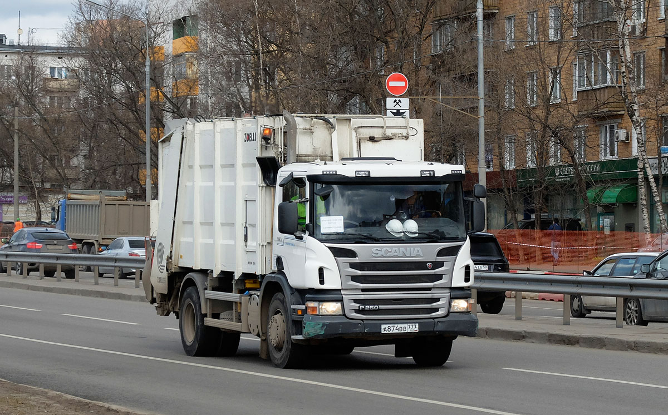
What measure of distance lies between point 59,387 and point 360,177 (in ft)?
13.0

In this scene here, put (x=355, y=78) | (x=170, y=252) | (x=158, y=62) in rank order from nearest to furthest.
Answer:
(x=170, y=252), (x=355, y=78), (x=158, y=62)

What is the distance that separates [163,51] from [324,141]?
4768 cm

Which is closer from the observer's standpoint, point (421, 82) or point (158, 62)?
point (421, 82)

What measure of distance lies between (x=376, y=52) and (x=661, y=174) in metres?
12.2

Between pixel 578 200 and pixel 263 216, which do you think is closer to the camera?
pixel 263 216

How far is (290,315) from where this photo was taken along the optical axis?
1125 centimetres

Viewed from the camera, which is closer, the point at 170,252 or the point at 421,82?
the point at 170,252

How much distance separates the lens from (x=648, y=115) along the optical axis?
3809 centimetres

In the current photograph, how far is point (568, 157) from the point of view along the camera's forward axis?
4112 cm

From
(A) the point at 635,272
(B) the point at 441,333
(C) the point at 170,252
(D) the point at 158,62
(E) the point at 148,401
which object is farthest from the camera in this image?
(D) the point at 158,62

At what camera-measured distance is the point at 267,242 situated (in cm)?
1207

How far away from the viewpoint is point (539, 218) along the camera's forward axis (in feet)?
137

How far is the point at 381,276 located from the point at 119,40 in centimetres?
4702

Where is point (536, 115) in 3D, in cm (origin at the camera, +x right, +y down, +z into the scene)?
(788, -359, 3903)

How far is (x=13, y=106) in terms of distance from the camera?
6894 cm

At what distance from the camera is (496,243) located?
873 inches

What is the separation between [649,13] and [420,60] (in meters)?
9.53

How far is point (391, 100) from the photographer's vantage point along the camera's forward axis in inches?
918

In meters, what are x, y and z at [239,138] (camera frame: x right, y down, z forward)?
(-1.19, -0.87, 12.65)

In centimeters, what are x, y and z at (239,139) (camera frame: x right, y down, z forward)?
(-120, -86, 1265)

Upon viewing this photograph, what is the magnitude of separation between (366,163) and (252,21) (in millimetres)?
32889

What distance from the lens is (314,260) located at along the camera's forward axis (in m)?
11.0
